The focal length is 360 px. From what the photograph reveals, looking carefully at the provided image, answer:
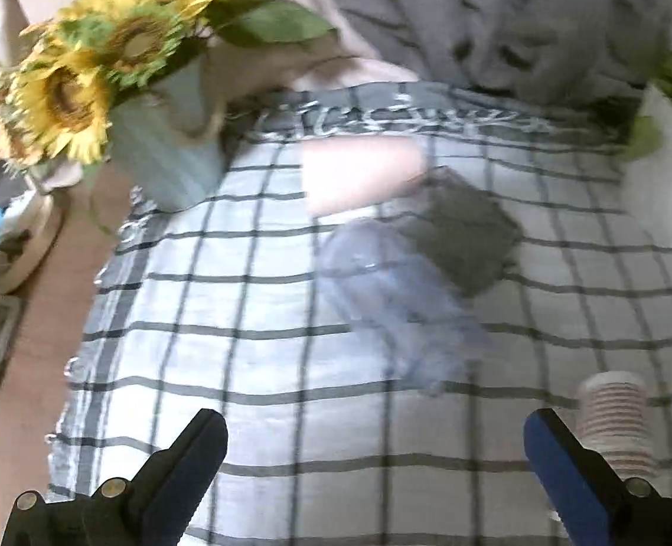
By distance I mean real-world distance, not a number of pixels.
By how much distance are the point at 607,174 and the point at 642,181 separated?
0.268 feet

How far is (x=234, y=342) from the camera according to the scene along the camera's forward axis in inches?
11.11

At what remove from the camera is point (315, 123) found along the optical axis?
17.06 inches

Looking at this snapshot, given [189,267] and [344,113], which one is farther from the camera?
[344,113]

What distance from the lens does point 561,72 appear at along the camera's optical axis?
0.315 metres

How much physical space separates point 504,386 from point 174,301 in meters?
0.290

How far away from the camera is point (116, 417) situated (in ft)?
0.837

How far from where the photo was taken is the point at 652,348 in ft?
0.721

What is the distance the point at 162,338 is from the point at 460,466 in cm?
26.3

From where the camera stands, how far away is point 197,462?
83 millimetres

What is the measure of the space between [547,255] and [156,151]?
1.257ft

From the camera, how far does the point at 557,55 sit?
29.5 cm

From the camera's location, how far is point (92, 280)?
14.26 inches

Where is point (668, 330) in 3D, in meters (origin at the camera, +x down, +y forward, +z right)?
(0.045, 0.224, 0.302)

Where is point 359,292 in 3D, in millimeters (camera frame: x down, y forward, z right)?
(13, 234, 15)

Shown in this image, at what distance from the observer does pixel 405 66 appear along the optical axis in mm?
431

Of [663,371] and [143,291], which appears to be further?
[143,291]

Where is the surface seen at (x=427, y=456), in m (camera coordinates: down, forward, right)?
(0.121, 0.211, 0.059)

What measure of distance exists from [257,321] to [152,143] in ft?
0.659

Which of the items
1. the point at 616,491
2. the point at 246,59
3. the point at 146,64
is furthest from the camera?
the point at 246,59

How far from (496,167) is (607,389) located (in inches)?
10.63

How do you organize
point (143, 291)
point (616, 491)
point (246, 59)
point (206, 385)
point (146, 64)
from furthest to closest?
point (246, 59) > point (143, 291) > point (206, 385) > point (146, 64) > point (616, 491)

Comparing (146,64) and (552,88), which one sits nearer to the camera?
(146,64)
